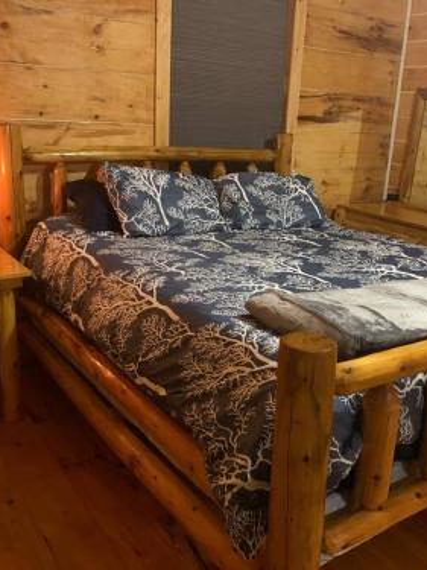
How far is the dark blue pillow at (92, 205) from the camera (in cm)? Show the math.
Opposite edges: (78, 179), (100, 231)
Actual size ≈ 23.0 cm
Size in pixels = sqrt((100 - 78)^2 + (231 - 179)^2) = 56 px
Focal length ≈ 570 px
Depth = focal length * actual size / size in pixels = 570 * 23.0 / 56 = 234.1 cm
